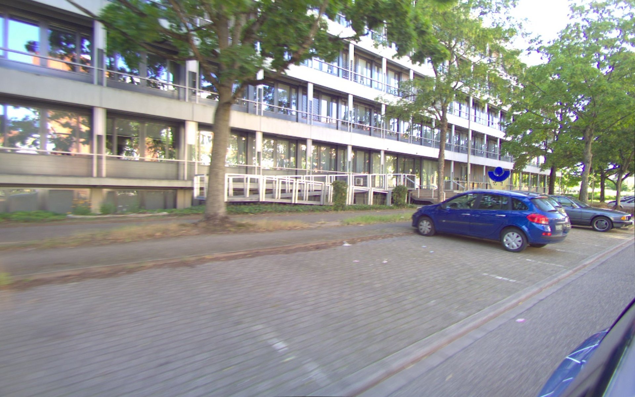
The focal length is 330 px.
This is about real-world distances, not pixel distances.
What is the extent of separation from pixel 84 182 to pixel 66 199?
60.8 inches

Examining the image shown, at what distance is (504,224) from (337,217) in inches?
259

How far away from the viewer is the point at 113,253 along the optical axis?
598 cm

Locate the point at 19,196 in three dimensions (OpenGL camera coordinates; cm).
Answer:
(-1196, -7, -1336)

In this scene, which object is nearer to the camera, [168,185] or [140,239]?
[140,239]

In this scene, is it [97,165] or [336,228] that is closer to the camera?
[336,228]

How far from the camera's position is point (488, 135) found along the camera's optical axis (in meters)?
37.9

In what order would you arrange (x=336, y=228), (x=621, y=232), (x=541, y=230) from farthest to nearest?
(x=621, y=232), (x=336, y=228), (x=541, y=230)

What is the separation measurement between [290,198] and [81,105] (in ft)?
33.5

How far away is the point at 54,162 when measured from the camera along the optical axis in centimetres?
1407

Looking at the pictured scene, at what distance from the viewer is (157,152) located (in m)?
19.1

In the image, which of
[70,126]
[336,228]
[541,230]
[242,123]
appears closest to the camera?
[541,230]

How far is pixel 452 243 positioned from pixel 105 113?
47.9 feet

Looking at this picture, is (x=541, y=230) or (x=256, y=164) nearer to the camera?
(x=541, y=230)

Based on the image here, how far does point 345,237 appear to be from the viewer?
8.79 meters

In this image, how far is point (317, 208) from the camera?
52.0ft

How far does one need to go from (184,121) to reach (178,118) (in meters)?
0.89

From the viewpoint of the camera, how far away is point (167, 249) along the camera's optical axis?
637 centimetres

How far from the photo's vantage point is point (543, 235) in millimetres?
7798

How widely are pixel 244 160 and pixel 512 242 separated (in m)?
15.0

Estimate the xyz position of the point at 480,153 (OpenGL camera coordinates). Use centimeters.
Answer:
(2020, 475, -3957)

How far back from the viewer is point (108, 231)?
778 centimetres

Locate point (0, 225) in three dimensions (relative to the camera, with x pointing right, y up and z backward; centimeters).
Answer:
(-809, -76, -848)
